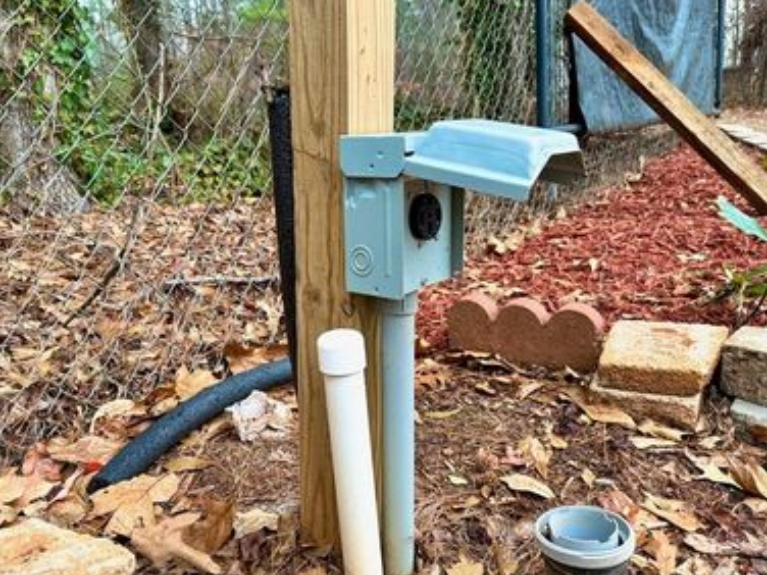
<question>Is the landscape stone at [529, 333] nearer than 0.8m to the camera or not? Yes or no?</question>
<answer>No.</answer>
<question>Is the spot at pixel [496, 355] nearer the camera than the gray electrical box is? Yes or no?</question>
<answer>No.</answer>
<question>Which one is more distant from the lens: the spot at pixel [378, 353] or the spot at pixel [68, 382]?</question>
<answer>The spot at pixel [68, 382].</answer>
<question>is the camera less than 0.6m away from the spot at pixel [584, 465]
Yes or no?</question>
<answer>No.</answer>
